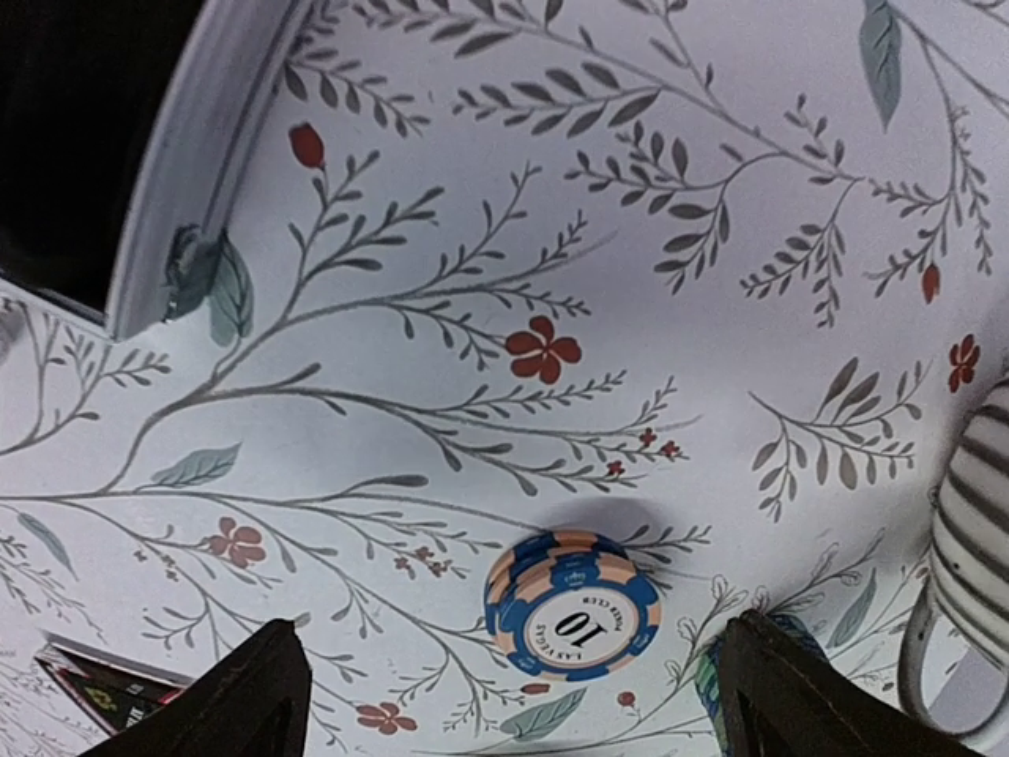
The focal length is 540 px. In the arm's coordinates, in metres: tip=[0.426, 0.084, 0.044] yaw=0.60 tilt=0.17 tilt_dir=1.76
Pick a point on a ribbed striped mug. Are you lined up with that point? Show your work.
Ribbed striped mug: at (954, 555)
Going straight down, the gripper lands at: (505, 575)
Gap right in the image ≈ 0.120 m
Gap up in the image ≈ -0.003 m
Image right, in the arm's axes = (cos(yaw), sin(yaw)) = (cos(0.60), sin(0.60)) = (0.825, 0.565)
Image up, in the arm's axes = (-sin(yaw), cos(yaw)) = (-0.565, 0.825)
Move = gap right × image right + gap up × image up = 0.120 × (0.825, 0.565) + (-0.003) × (-0.565, 0.825) = (0.101, 0.065) m
Goal = tip + move = (0.426, 0.084) + (0.101, 0.065) = (0.527, 0.149) m
Distance to move = √(0.101² + 0.065²) = 0.120 m
Lined up (within 0.02 m)? 0.120 ≥ 0.02, so no
